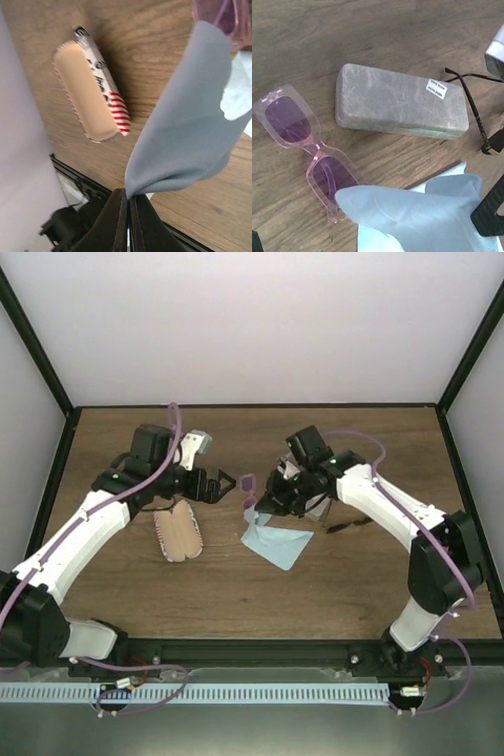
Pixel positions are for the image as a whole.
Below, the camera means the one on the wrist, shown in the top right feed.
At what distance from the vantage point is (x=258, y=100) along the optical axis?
1.028ft

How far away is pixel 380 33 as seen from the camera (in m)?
0.430

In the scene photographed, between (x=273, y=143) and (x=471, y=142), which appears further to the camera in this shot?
(x=471, y=142)

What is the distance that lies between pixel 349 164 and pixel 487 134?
0.731ft

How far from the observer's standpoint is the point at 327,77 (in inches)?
14.60

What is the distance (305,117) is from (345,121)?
0.142 feet

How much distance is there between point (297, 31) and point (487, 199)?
12.00 inches

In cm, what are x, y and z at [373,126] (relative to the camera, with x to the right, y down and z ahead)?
(-0.5, 0.1, 34.8)

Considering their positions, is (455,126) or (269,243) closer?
(269,243)

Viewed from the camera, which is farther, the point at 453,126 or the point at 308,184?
the point at 453,126

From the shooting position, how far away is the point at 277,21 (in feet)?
1.238

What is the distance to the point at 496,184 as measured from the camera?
0.567ft

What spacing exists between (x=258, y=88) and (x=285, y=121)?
0.056 meters

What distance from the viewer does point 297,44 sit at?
0.375 m

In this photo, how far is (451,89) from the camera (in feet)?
1.275

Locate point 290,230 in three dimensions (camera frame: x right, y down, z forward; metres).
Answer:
(-0.082, 0.097, 0.290)

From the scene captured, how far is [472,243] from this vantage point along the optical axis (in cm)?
18.2
